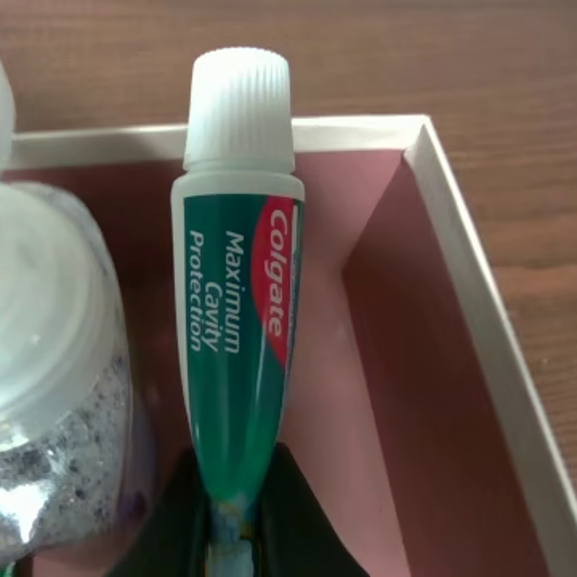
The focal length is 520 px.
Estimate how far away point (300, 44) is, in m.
0.28
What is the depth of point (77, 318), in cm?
7.8
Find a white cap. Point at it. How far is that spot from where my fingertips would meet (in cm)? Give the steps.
Where the fingertips would meet: at (215, 474), depth ≈ 9.5 cm
White cap: at (239, 117), depth ≈ 7.9 cm
Ahead = object depth - fingertip depth = 7.9 - 9.5 = -1.6 cm
Right of the fingertips ≈ 0.4 cm
Down from the fingertips ≈ -6.0 cm
Distance = √(ahead² + right² + down²) = √((-1.6)² + 0.4² + (-6.0)²) = 6.2 cm
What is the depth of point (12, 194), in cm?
7.9
